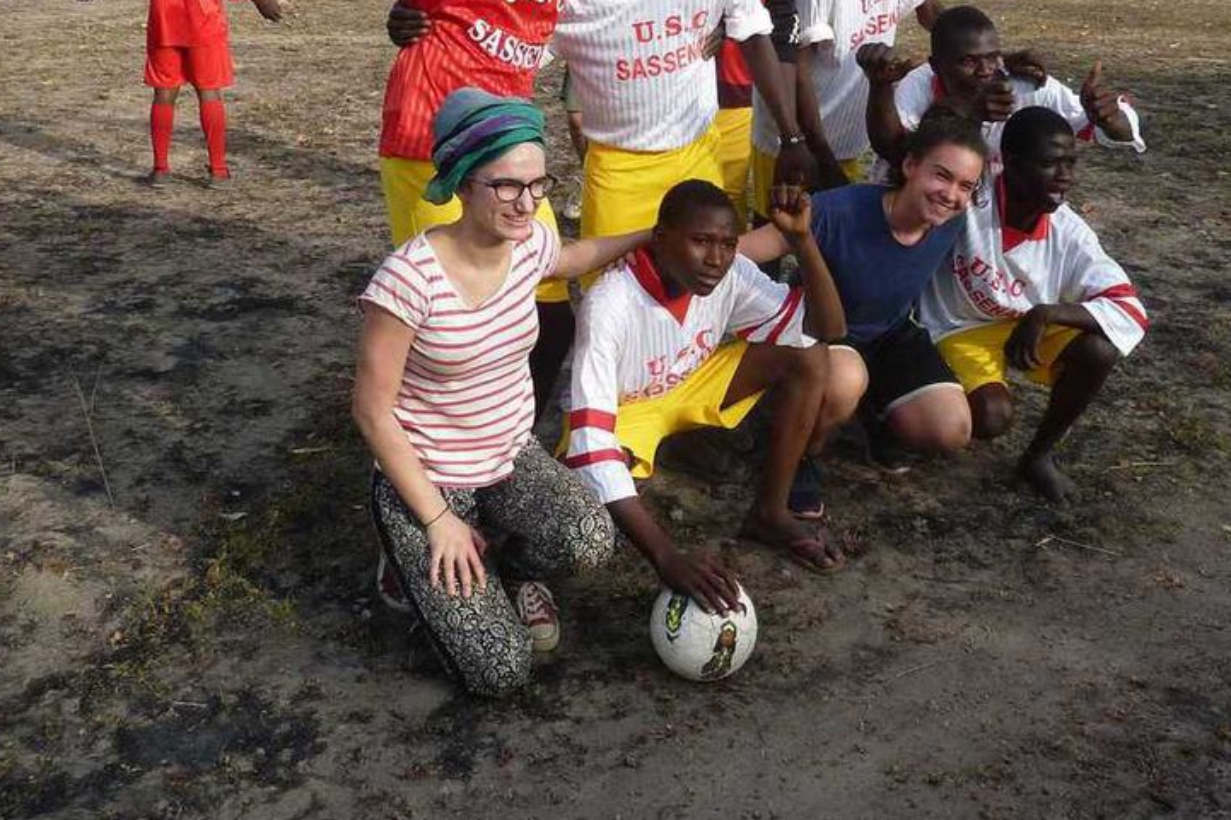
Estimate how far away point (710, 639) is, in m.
3.191
